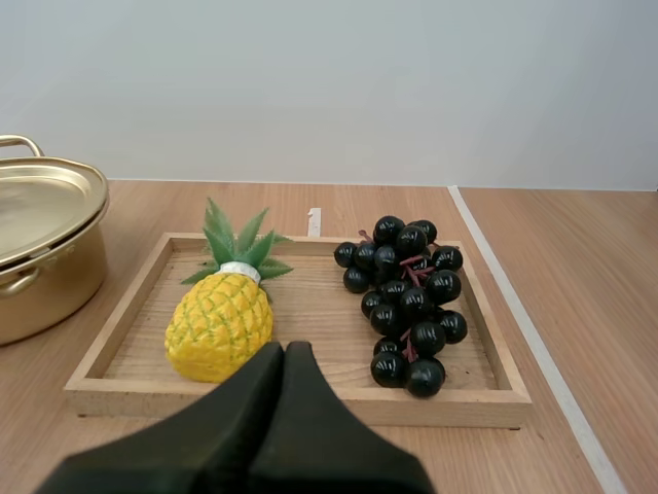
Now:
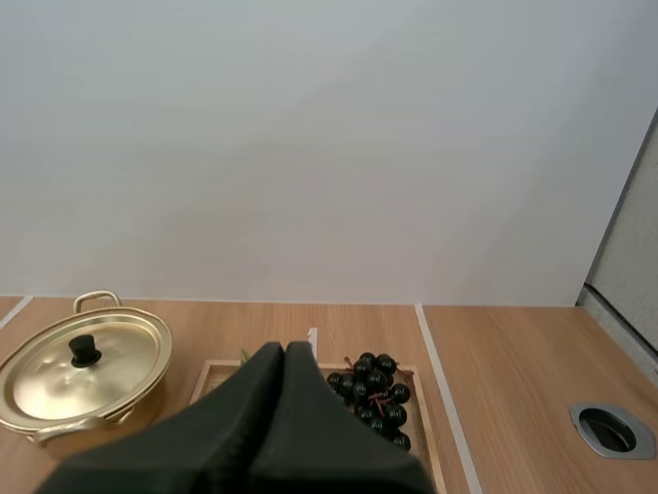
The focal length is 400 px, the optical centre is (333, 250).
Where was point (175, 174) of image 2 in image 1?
out of view
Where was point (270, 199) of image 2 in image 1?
[255, 16]
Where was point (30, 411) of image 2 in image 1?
out of view
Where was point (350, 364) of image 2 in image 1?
[367, 237]
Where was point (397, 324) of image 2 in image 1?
[427, 206]
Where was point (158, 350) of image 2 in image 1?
[85, 201]
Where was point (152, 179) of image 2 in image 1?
out of view
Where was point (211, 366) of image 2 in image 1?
[171, 239]
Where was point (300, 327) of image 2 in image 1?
[299, 207]
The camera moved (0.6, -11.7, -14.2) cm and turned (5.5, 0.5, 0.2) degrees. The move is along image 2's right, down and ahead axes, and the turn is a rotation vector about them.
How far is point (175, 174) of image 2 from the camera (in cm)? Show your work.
Same point in image 1: out of view, so can't triangulate
Depth by eye ≈ 51.9 cm
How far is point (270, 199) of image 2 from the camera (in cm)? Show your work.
Same point in image 1: (255, 16)
Lens distortion: small
With the camera's turn undone = (255, 16) rotated by (-5.5, -0.5, -0.2) degrees = (255, 65)
Disparity in y = 65 − 199 = -134 px
Pixels from centre = 65 − 250 = -185 px
Depth = (focal length × move down − pixels from centre × move ahead) ÷ disparity = (400 × (-11.7) − (-185) × (-14.2)) ÷ (-134) = (-4680 − 2627) ÷ (-134) = -7307 ÷ (-134) = 54.5 cm
